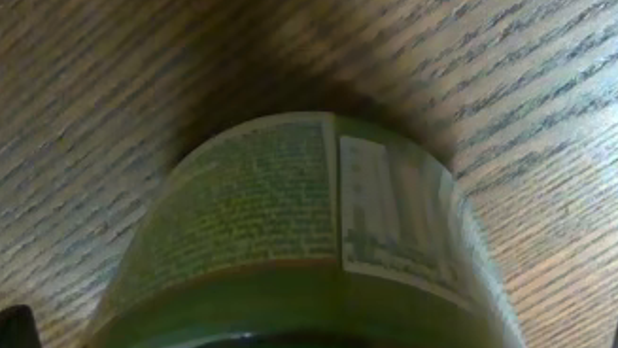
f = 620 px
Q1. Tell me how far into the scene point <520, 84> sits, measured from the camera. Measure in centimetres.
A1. About 11.2 cm.

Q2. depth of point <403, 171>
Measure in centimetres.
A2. About 9.8 cm.

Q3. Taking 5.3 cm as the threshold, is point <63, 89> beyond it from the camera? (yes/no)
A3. Yes.

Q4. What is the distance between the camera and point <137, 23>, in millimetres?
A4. About 109 mm.

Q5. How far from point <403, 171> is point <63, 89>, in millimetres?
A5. About 66 mm.

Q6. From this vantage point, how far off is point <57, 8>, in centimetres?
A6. About 10.9 cm.

